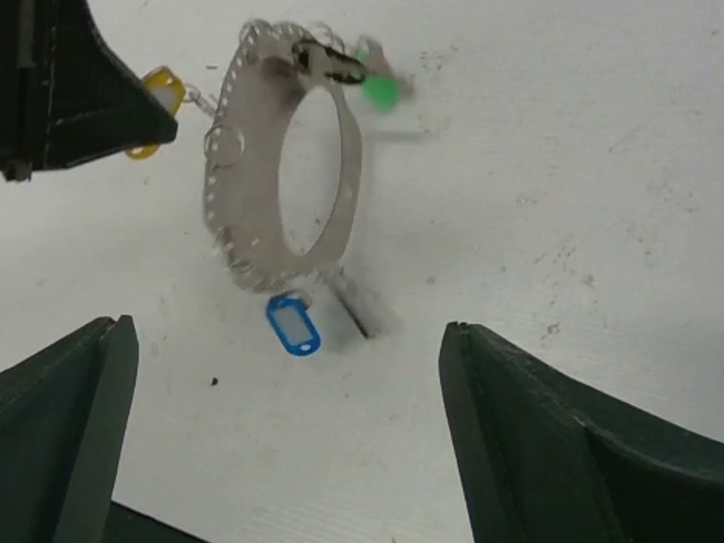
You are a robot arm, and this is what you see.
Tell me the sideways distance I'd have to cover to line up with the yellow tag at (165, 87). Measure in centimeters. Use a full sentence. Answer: Lining my fingers up with the yellow tag at (165, 87) takes a sideways move of 6.4 centimeters left.
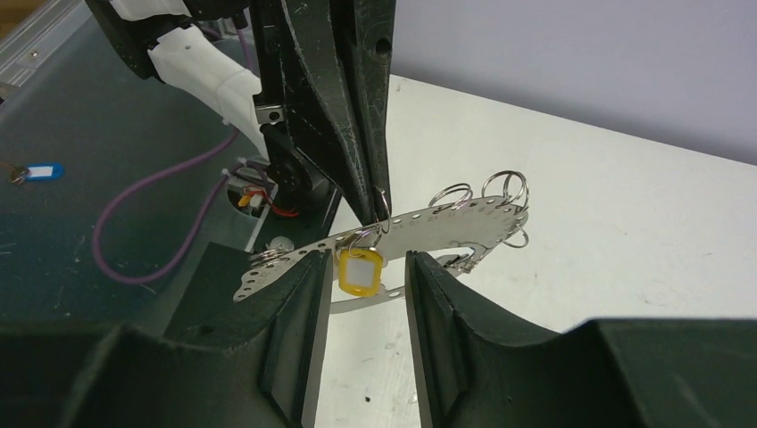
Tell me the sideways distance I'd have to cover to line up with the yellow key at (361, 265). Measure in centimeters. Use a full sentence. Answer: Lining my fingers up with the yellow key at (361, 265) takes a sideways move of 0.4 centimeters left.
